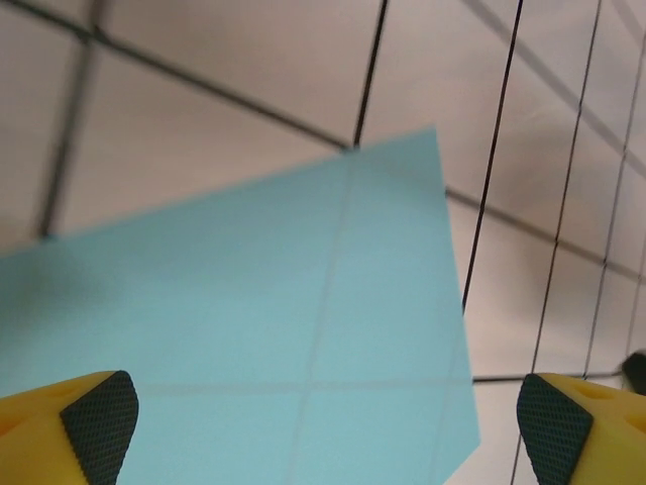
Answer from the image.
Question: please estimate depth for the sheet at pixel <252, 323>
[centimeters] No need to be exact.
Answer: Roughly 15 centimeters from the viewpoint.

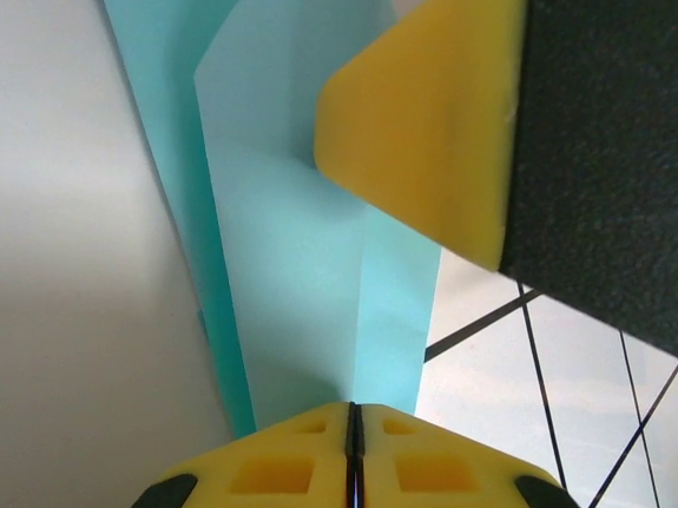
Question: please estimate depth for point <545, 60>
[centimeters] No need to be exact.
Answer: Roughly 4 centimeters from the viewpoint.

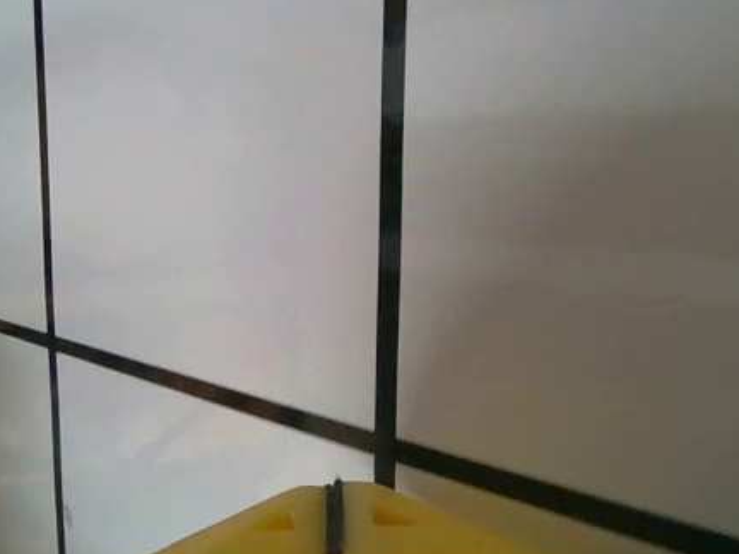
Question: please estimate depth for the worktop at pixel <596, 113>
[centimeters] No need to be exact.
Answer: Roughly 8 centimeters from the viewpoint.

